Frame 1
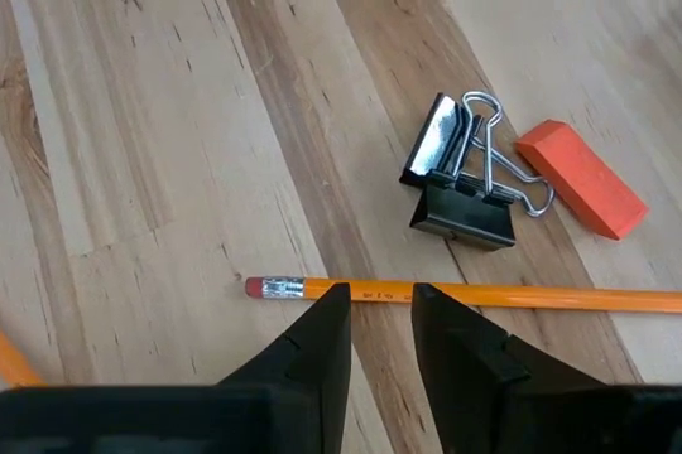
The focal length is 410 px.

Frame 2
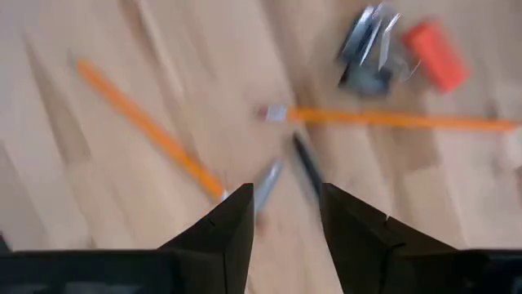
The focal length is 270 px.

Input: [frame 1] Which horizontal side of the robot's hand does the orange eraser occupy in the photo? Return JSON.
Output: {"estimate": "right"}
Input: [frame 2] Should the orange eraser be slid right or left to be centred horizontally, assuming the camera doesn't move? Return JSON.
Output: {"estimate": "left"}
